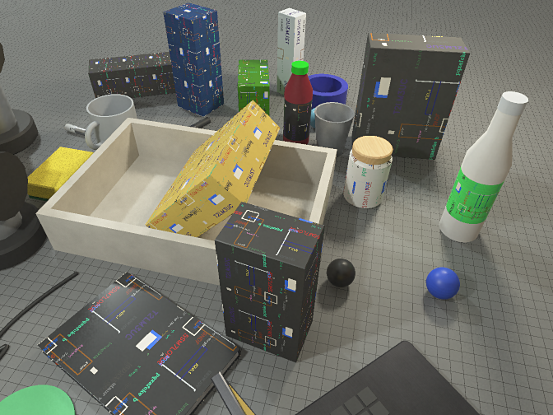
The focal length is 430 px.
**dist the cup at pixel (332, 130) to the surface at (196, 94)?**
12.2 in

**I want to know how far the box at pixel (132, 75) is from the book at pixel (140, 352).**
25.8 in

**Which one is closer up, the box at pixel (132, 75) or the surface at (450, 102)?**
The surface at (450, 102)

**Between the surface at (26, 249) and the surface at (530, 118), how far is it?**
39.6 in

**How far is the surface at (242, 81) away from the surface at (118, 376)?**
24.5 in

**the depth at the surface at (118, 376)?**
19.0 in

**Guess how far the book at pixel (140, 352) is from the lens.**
19.9 in

